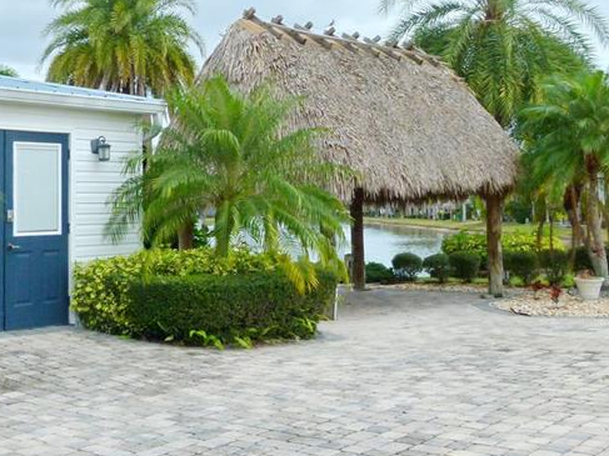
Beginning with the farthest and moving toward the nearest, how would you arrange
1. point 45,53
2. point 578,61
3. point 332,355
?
point 45,53 → point 578,61 → point 332,355

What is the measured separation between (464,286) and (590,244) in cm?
315

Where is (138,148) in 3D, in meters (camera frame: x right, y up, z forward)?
(-2.16, 1.04, 11.64)

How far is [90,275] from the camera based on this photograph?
10.7 meters

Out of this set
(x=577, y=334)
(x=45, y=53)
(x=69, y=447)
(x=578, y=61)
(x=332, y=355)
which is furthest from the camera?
(x=45, y=53)

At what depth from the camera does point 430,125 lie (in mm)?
15482

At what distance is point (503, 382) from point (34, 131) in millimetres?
5959

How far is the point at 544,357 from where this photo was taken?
9660 millimetres

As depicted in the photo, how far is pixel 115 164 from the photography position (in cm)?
1138

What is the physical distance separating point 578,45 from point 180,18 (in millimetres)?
11231

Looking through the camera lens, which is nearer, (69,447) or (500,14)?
(69,447)

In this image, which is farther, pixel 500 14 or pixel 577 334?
pixel 500 14

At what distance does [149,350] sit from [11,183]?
2.57 metres

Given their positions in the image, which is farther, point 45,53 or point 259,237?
point 45,53

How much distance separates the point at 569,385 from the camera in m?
8.16

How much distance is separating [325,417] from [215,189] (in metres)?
4.28

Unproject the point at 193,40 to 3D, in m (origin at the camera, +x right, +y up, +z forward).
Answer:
(-3.33, 5.61, 26.63)

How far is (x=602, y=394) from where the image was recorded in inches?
307

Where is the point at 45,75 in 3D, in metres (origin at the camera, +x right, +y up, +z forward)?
(-7.95, 4.68, 27.25)

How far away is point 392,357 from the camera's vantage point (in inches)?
377

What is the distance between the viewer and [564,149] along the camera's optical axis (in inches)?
596

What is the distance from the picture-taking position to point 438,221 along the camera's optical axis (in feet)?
195

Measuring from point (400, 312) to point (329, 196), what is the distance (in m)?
3.59
